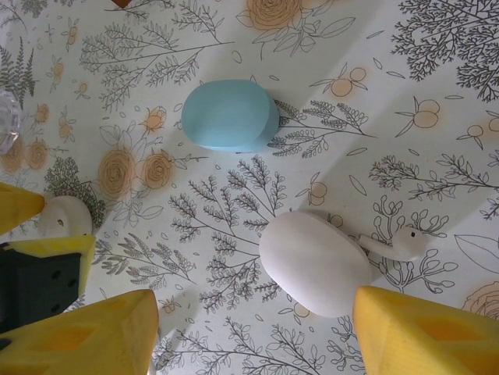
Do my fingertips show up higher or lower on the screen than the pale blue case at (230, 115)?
Lower.
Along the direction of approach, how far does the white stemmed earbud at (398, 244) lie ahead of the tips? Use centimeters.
5.3
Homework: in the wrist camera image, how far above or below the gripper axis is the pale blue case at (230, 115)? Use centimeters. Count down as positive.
-3.6
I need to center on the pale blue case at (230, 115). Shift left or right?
left
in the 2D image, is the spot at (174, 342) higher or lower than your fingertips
Lower.
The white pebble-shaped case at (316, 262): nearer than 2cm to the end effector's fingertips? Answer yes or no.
No.
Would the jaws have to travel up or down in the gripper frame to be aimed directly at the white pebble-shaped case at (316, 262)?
down
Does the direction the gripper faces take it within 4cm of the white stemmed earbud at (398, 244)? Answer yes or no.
No.
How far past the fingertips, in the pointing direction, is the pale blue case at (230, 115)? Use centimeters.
10.4
